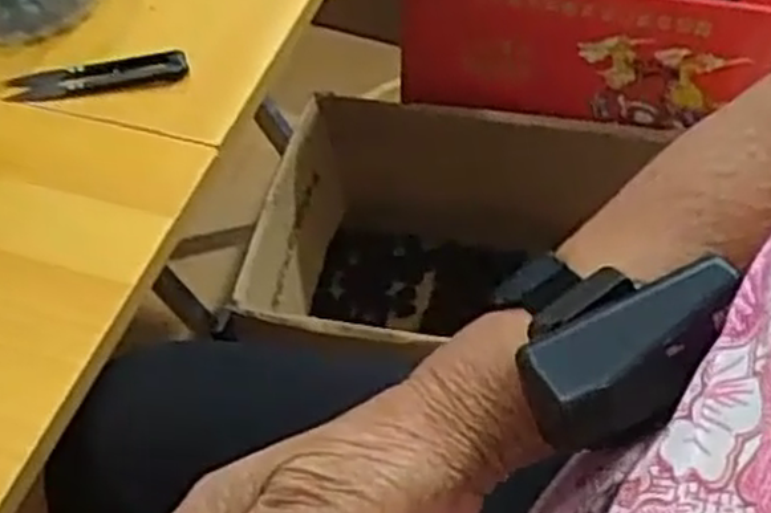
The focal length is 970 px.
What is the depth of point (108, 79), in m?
0.543
